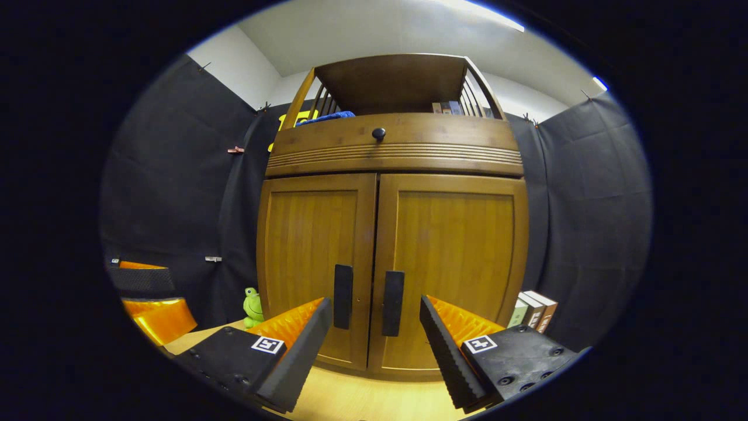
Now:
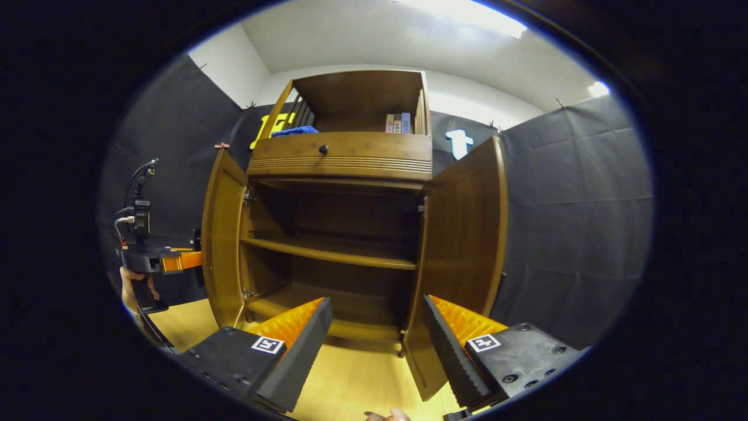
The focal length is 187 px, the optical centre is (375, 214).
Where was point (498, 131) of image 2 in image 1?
[533, 124]
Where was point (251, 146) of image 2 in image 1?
[269, 148]
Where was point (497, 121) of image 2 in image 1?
[530, 113]
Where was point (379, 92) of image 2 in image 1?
[418, 78]
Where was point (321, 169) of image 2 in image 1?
[377, 161]
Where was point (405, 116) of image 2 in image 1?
[454, 104]
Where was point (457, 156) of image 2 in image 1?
hidden
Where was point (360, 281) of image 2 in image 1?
hidden
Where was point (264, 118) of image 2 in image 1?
[282, 117]
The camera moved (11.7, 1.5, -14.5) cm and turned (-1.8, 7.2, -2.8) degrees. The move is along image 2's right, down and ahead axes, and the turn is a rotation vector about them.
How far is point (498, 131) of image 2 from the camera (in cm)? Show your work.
Same point in image 1: (533, 124)
Lens distortion: too large to triangulate
Estimated depth ≈ 107.6 cm
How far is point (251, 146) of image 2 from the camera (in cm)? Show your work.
Same point in image 1: (269, 148)
Lens distortion: too large to triangulate
Estimated depth ≈ 90.3 cm
